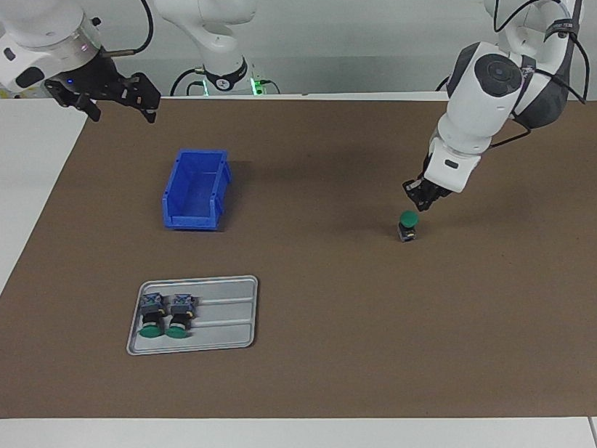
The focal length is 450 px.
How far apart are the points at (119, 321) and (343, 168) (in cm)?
57.4
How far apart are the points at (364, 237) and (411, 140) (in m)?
0.31
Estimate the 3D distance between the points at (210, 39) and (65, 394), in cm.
85.8
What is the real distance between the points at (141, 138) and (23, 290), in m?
0.43
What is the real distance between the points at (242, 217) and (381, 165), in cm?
35.7
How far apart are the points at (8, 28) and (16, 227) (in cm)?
65.7
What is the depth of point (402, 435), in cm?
76.9
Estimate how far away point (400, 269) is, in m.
0.95
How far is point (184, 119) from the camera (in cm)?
119.1
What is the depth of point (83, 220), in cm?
100.2
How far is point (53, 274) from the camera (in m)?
0.93
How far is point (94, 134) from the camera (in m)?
1.15
